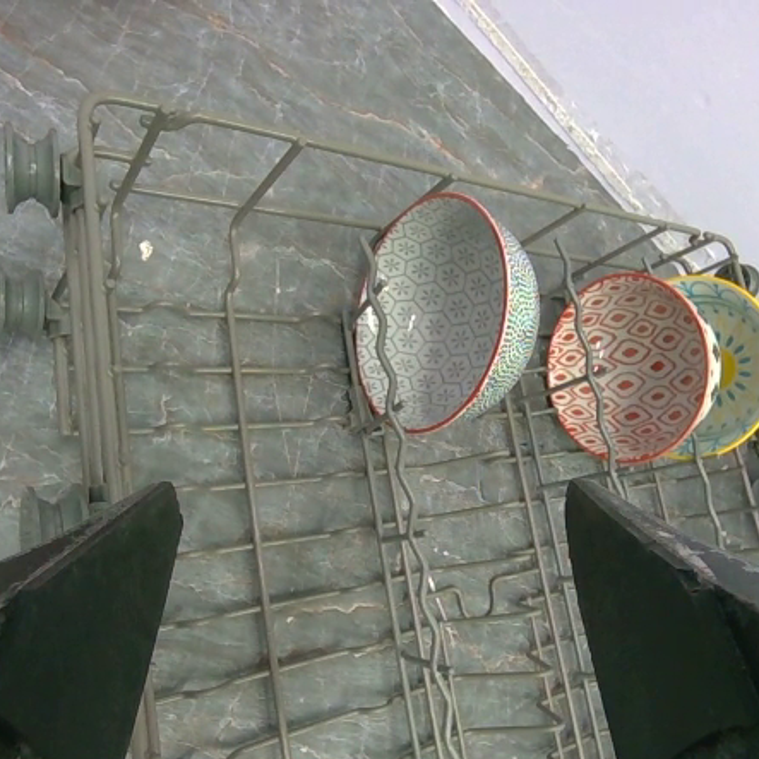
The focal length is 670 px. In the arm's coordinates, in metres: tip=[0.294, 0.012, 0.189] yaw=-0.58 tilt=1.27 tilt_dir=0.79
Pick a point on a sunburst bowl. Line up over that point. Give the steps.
Sunburst bowl: at (747, 334)
Where the gripper would land: (143, 568)
Gap right in the image ≈ 0.350 m
Gap up in the image ≈ 0.161 m
Image right, in the arm's axes = (cos(yaw), sin(yaw)) = (cos(-0.58), sin(-0.58)) = (0.836, -0.548)
Image up, in the arm's axes = (-sin(yaw), cos(yaw)) = (0.548, 0.836)
Move = gap right × image right + gap up × image up = 0.350 × (0.836, -0.548) + 0.161 × (0.548, 0.836) = (0.381, -0.057) m
New position = tip + move = (0.294, 0.012) + (0.381, -0.057) = (0.675, -0.045) m
Length of the move = √(0.381² + (-0.057)²) = 0.385 m
Lined up before moving (within 0.02 m)? 0.385 ≥ 0.02, so no
